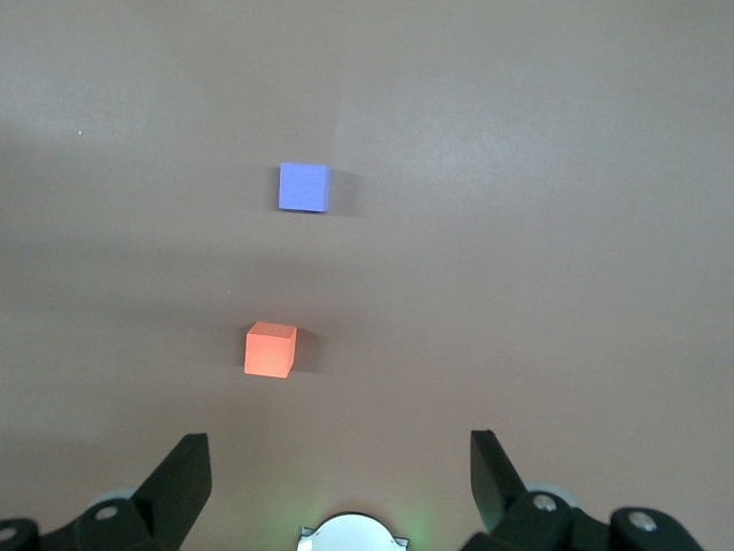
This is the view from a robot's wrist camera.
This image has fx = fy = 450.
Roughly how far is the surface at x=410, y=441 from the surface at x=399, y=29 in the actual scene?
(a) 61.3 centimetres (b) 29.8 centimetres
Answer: (a) 61.3 centimetres
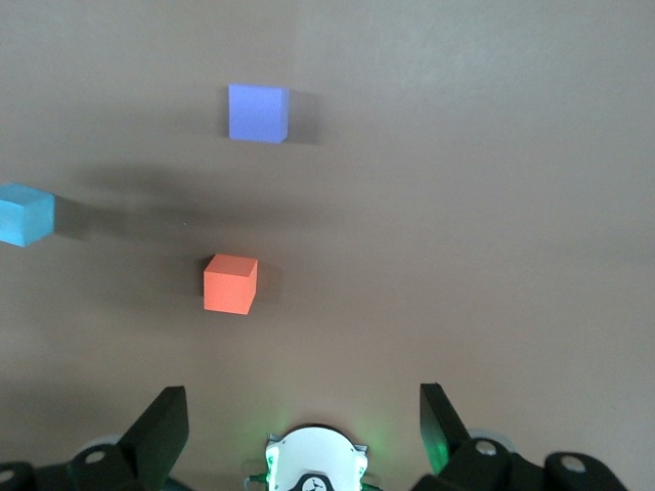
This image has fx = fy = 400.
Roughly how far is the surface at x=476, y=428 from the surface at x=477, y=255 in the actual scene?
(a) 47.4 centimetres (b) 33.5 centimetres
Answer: (b) 33.5 centimetres
